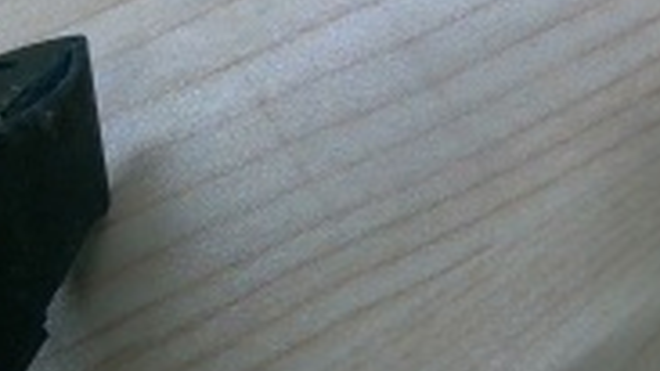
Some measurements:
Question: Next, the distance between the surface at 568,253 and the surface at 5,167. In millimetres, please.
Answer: 65 millimetres

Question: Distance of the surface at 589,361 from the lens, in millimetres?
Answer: 94 millimetres

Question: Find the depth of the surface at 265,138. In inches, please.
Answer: 4.1 inches

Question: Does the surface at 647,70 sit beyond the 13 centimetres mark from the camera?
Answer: no

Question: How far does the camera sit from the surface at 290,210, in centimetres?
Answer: 10.1 centimetres

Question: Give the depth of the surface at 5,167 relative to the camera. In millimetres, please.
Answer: 73 millimetres

